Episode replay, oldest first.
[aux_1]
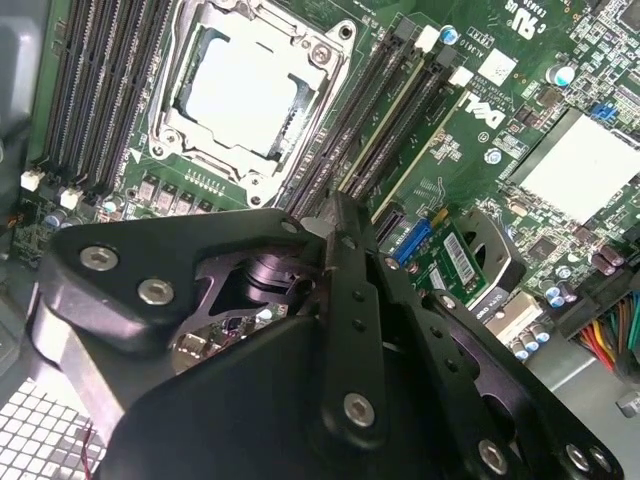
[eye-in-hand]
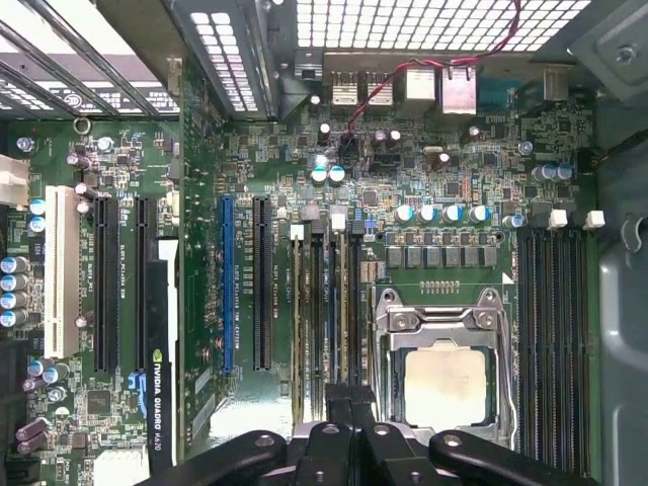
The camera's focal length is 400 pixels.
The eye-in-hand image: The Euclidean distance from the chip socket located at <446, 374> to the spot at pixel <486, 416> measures 1.3 inches.
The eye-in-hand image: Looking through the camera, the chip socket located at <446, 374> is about 8.3 inches away.
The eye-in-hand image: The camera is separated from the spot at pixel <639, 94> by 6.7 inches.
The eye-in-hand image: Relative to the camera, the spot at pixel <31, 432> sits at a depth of 7.9 inches.
